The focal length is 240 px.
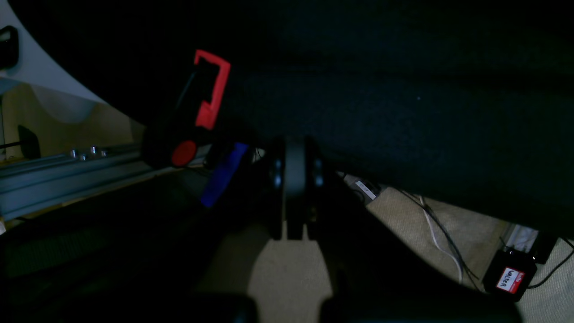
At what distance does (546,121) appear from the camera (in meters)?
0.110

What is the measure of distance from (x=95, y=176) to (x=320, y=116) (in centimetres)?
47.2

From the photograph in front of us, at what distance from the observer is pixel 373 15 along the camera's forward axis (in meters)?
0.133

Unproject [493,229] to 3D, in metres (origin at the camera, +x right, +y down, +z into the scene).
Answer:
(0.639, 0.207, 0.760)

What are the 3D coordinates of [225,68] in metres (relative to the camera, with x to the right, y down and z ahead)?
(-0.050, -0.073, 0.187)

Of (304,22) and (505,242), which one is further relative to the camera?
(505,242)

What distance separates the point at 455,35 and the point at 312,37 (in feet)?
0.252

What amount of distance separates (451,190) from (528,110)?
0.051 metres

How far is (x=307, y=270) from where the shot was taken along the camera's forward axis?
1091mm

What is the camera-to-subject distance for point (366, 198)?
0.903m

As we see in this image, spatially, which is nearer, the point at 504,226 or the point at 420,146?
the point at 420,146

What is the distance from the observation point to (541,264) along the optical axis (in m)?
0.683

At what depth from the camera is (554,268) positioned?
0.694 m

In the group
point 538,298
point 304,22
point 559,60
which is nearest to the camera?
point 559,60

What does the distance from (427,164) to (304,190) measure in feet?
0.283

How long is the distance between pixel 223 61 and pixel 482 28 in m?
0.159

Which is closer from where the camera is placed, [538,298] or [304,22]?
[304,22]

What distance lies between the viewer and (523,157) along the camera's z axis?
11.6cm

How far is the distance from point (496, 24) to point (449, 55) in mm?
21

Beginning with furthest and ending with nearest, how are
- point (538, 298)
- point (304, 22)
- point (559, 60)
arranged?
1. point (538, 298)
2. point (304, 22)
3. point (559, 60)

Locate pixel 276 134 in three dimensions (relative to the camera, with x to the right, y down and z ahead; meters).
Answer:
(-0.011, -0.022, 0.180)

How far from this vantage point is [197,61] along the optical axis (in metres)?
0.183

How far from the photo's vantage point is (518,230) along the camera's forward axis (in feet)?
2.289
